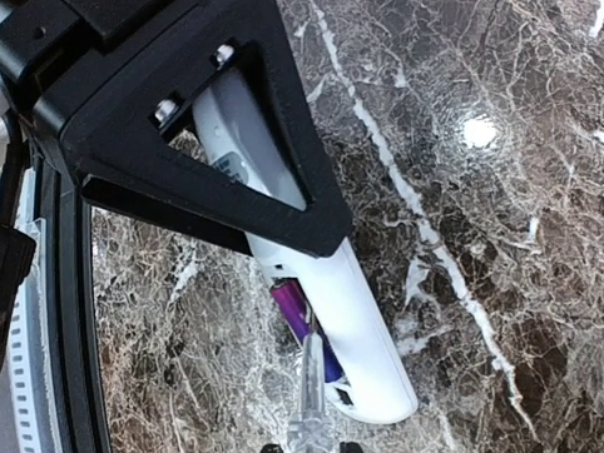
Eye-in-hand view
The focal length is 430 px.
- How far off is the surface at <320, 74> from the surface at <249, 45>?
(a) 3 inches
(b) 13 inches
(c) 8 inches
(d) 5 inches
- (d) 5 inches
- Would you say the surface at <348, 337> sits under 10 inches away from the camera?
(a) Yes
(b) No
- (a) Yes
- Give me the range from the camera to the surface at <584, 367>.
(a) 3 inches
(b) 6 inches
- (b) 6 inches
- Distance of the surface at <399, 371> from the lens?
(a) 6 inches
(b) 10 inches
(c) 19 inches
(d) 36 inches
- (a) 6 inches
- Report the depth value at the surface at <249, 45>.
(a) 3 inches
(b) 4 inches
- (b) 4 inches
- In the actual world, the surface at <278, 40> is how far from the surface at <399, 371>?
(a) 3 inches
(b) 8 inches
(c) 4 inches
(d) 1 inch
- (c) 4 inches
